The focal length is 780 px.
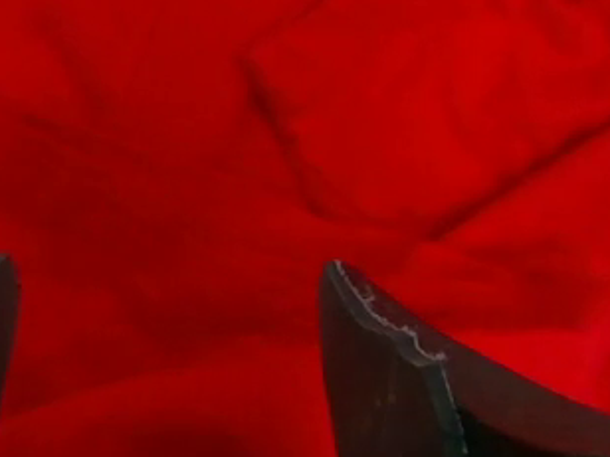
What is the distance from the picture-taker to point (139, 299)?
232 millimetres

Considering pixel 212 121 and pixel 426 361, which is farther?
pixel 212 121

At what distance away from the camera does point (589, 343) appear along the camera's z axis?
0.251 metres

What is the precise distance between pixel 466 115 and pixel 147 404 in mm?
130

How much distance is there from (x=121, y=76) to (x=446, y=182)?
10.5 centimetres

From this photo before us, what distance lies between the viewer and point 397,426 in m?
0.101

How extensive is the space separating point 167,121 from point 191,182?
0.066 ft

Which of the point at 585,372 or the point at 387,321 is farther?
the point at 585,372

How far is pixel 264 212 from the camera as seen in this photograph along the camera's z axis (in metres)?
0.238

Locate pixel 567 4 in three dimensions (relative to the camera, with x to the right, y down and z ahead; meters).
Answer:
(0.081, -0.070, 0.252)

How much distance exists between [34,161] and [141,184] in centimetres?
3.2

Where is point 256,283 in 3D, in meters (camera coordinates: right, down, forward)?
(-0.015, 0.017, 0.235)

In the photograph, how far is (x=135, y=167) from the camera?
0.752 ft

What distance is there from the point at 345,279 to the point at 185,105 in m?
0.114

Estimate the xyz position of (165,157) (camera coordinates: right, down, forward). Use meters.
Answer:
(-0.042, -0.022, 0.232)

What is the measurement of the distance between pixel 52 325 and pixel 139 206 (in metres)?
0.044

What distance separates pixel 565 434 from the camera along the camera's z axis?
0.251 feet

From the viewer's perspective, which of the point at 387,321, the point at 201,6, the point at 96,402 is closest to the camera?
the point at 387,321

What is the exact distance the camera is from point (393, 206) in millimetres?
245

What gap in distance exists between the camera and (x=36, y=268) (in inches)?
8.83

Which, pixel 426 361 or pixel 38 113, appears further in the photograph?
pixel 38 113

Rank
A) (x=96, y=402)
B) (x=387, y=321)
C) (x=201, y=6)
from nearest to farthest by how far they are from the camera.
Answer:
(x=387, y=321) → (x=96, y=402) → (x=201, y=6)

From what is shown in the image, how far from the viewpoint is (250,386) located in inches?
8.49
